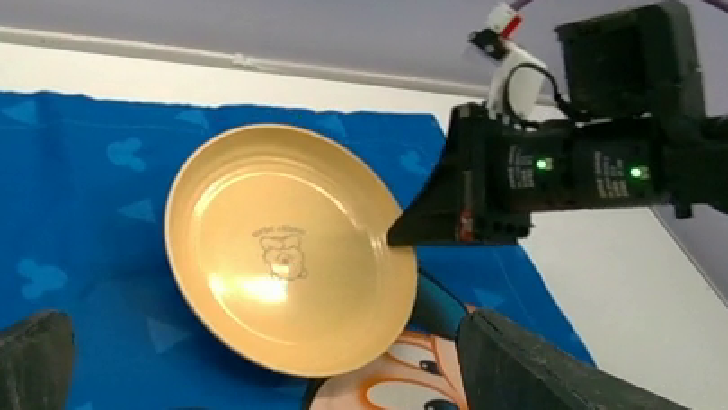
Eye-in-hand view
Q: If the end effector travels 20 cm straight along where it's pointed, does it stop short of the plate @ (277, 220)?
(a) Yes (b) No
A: a
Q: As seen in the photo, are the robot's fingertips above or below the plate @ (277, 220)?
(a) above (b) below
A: b
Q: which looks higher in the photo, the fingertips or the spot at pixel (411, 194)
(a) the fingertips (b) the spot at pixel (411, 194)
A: b
